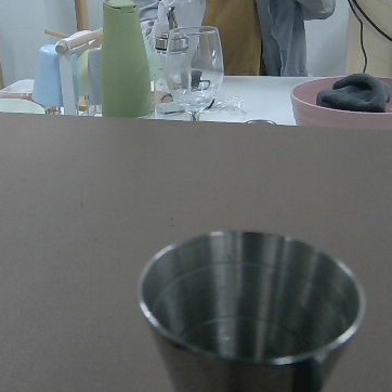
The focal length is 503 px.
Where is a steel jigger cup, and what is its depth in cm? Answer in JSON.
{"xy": [250, 319], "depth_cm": 13.3}
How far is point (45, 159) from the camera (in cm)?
50.7
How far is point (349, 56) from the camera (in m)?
1.059
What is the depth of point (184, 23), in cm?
109.1
